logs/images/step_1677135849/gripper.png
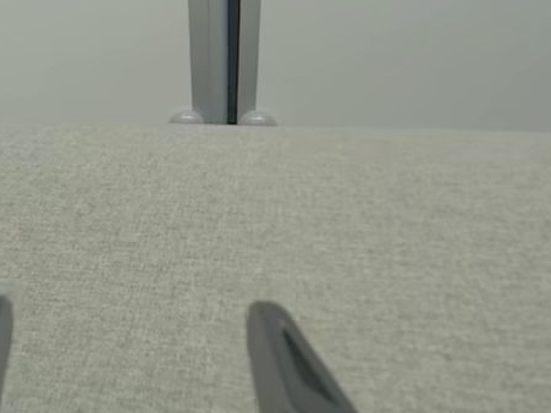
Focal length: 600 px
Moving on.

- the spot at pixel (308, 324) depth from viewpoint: 18.1 centimeters
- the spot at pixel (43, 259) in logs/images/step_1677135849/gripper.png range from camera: 20.2 centimeters
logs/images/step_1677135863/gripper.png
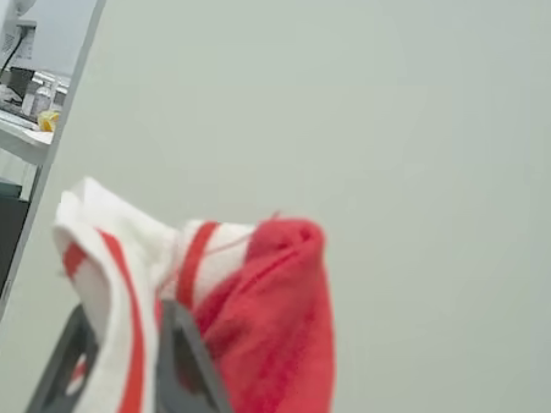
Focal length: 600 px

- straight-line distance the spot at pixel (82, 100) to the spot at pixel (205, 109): 24.2 centimeters
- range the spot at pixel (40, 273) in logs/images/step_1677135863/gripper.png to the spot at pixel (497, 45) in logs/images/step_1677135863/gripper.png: 68.1 centimeters
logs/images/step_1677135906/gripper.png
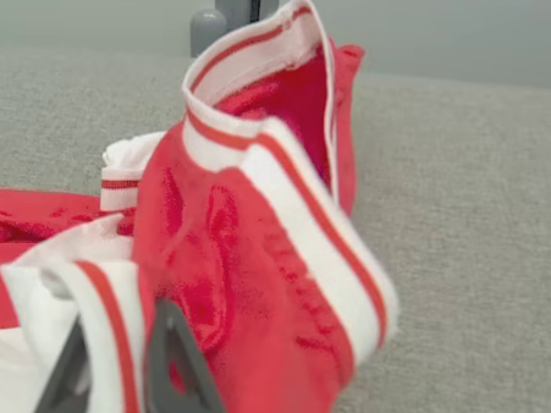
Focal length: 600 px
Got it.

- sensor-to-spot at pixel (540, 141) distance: 33.1 centimeters
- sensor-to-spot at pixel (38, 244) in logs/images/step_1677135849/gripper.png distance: 21.0 centimeters
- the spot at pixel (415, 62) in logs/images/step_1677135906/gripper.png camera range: 65.4 centimeters
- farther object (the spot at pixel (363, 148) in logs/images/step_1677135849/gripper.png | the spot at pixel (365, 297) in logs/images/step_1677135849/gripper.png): the spot at pixel (363, 148) in logs/images/step_1677135849/gripper.png
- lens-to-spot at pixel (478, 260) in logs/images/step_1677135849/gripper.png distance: 21.7 centimeters
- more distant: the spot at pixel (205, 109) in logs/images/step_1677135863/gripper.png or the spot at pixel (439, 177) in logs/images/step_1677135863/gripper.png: the spot at pixel (205, 109) in logs/images/step_1677135863/gripper.png
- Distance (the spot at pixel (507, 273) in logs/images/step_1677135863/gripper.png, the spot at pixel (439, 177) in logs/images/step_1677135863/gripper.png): 11.2 centimeters
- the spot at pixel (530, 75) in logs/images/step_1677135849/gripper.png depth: 59.0 centimeters
